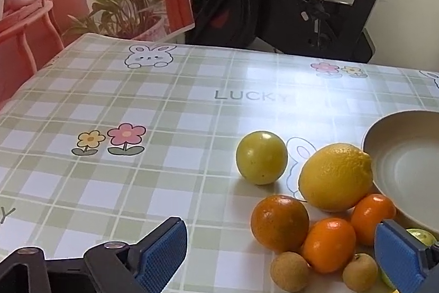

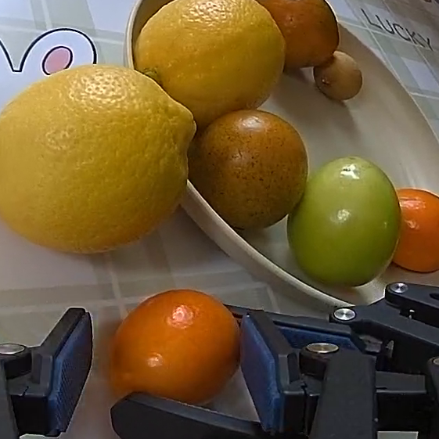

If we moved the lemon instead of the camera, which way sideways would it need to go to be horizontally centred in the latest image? right
